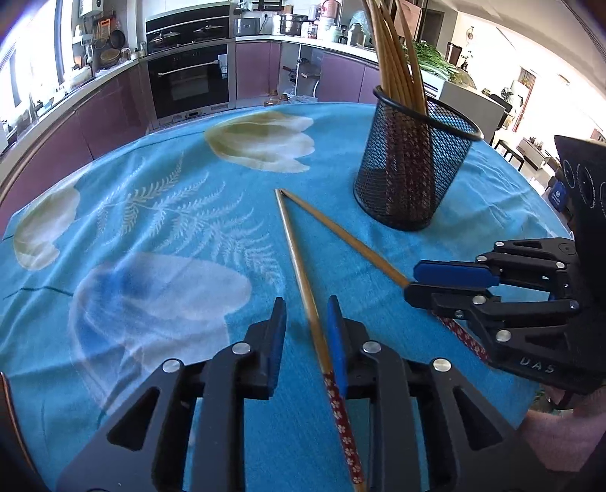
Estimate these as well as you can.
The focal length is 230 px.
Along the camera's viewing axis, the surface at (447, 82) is 0.49 metres out.
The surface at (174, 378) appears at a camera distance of 0.06 metres.
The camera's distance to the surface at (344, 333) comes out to 0.09 metres.
